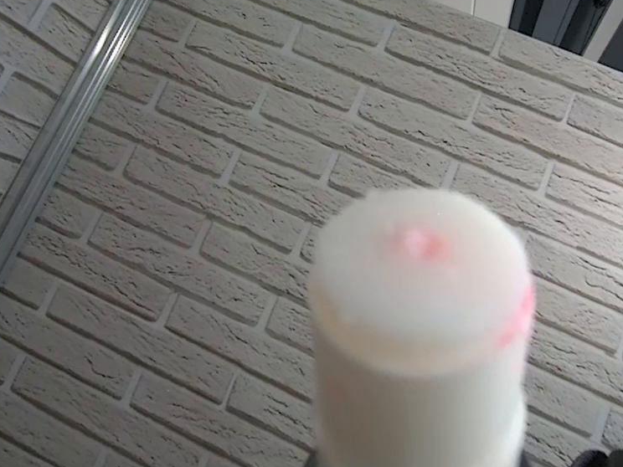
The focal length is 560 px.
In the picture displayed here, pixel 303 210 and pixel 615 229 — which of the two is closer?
pixel 615 229

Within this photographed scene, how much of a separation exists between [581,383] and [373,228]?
2.166 feet

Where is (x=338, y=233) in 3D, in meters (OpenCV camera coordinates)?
(0.003, 0.000, 0.063)

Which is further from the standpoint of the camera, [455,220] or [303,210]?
[303,210]

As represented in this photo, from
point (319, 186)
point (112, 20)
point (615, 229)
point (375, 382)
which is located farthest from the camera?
point (112, 20)

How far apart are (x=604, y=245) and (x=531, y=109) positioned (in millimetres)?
179

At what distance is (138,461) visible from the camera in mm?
746

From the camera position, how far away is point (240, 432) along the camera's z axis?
719 mm

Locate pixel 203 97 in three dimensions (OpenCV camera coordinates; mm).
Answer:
(-139, -173, 778)

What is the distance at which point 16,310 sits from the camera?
809 millimetres

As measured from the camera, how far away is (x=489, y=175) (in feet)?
2.19

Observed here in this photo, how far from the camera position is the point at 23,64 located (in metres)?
0.73

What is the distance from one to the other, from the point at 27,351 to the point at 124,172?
0.750 ft

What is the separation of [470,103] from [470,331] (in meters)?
0.67

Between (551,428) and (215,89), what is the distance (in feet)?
1.88

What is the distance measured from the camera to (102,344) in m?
0.77

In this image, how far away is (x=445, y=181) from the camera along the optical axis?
682 millimetres

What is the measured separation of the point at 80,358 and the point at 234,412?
8.03 inches

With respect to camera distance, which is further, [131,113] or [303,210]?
[131,113]

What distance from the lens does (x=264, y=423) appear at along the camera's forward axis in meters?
0.71

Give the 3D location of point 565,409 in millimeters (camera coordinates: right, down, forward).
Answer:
(290, 186, 629)

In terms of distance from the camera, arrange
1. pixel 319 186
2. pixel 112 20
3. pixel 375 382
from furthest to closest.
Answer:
pixel 112 20, pixel 319 186, pixel 375 382

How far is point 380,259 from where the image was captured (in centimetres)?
6.0
